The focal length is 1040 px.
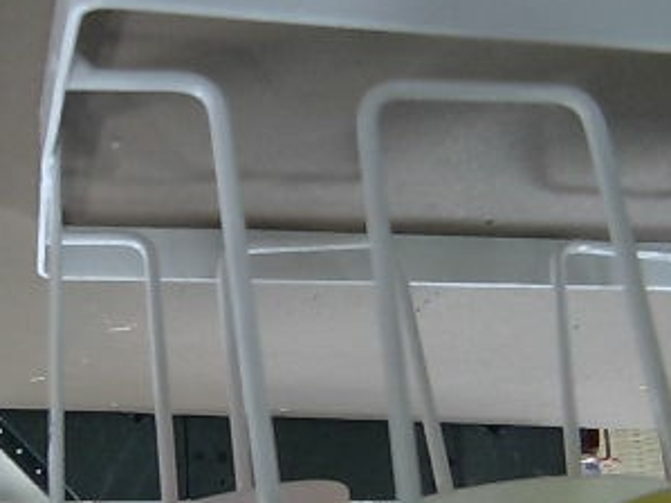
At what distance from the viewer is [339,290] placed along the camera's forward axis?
0.341 m

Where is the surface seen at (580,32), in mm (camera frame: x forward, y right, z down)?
(164, 36, -33)

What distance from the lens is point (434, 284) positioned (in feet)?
0.939

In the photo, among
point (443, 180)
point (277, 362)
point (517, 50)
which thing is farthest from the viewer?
point (277, 362)

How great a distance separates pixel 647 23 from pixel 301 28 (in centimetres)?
5.4

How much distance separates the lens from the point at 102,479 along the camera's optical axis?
567 mm

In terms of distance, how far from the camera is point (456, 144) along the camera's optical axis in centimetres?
23.2

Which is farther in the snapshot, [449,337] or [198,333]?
[449,337]

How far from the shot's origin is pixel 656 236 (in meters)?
0.306

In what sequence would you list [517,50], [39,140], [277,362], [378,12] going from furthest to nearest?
[277,362] > [39,140] > [517,50] > [378,12]

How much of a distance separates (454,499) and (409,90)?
0.080 metres

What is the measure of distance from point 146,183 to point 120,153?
0.058ft

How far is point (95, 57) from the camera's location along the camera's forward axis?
0.593 ft

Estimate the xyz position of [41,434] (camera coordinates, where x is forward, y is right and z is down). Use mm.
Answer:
(555, -161, 100)

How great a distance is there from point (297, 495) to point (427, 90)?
8.3 cm

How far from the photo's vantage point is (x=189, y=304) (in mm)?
338

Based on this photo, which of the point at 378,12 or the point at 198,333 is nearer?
the point at 378,12

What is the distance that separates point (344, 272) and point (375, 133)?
8.0 centimetres

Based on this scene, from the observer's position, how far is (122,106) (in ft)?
0.666

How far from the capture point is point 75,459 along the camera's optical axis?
561mm

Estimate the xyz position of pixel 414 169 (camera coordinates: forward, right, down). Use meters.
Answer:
(0.244, 0.018, -0.019)

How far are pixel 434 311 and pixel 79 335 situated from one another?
0.131 meters

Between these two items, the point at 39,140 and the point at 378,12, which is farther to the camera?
the point at 39,140
